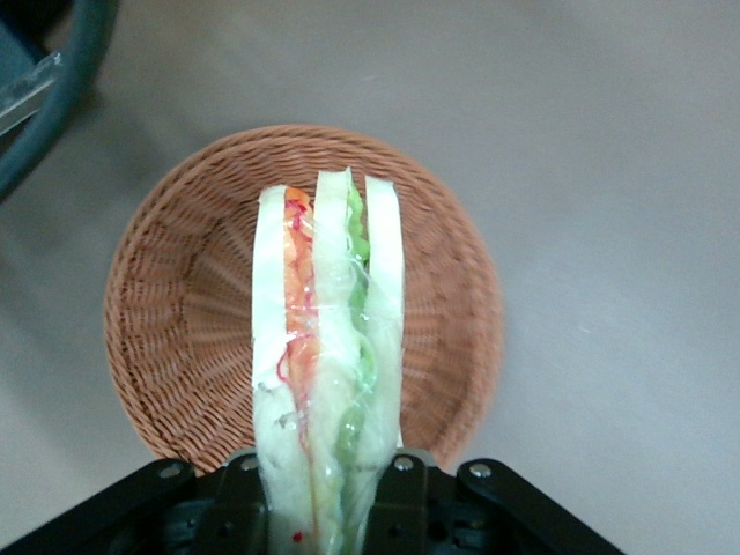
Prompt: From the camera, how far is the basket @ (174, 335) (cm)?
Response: Looking through the camera, the basket @ (174, 335) is about 36.9 centimetres away.

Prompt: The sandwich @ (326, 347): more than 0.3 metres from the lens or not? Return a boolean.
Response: false

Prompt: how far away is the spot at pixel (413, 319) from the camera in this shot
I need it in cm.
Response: The spot at pixel (413, 319) sits 35.3 centimetres from the camera.

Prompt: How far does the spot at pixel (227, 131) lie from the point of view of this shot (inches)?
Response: The camera sees the spot at pixel (227, 131) at a depth of 14.7 inches.

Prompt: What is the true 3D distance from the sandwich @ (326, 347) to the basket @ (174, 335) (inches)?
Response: The Euclidean distance from the sandwich @ (326, 347) to the basket @ (174, 335) measures 11.6 inches.

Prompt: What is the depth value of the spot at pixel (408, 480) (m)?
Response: Looking through the camera, the spot at pixel (408, 480) is about 0.109 metres away.

